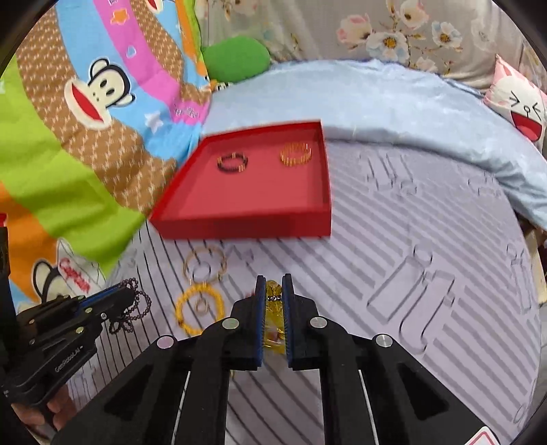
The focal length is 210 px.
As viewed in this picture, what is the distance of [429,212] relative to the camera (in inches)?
9.11

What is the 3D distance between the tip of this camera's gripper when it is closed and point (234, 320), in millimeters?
56

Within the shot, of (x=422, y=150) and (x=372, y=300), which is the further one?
(x=422, y=150)

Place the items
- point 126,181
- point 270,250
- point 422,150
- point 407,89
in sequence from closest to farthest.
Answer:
point 270,250
point 422,150
point 126,181
point 407,89

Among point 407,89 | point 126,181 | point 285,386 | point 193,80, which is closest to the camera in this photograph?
point 285,386

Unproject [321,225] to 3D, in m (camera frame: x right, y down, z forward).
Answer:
(0.051, -0.006, 0.224)

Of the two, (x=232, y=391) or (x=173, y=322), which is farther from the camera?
(x=173, y=322)

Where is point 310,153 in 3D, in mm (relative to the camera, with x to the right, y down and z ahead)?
(62, -134, 349)

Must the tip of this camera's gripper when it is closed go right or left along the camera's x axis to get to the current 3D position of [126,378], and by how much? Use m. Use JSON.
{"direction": "left", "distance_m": 0.047}

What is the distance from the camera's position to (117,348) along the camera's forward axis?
7.54 inches

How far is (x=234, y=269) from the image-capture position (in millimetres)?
242

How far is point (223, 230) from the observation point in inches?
9.96

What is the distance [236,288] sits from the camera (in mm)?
226

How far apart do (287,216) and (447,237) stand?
0.682 feet

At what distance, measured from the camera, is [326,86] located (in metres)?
0.535

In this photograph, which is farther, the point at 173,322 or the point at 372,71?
the point at 372,71

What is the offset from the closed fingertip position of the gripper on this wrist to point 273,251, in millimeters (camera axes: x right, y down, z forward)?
(-2, -13, 118)

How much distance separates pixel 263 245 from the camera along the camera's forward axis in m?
0.254

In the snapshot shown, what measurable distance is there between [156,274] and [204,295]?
0.293 feet

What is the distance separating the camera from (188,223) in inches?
9.78

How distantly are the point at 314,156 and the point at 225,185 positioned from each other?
163 mm

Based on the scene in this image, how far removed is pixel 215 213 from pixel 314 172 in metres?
0.166

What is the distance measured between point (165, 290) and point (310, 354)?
0.776ft

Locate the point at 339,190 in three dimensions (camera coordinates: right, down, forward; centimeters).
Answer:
(9.2, -5.6, 28.9)

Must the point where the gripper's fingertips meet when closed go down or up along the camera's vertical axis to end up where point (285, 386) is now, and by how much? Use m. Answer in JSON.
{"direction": "down", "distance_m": 0.103}

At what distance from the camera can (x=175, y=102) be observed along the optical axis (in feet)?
1.574

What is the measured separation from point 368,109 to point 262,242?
0.388 metres
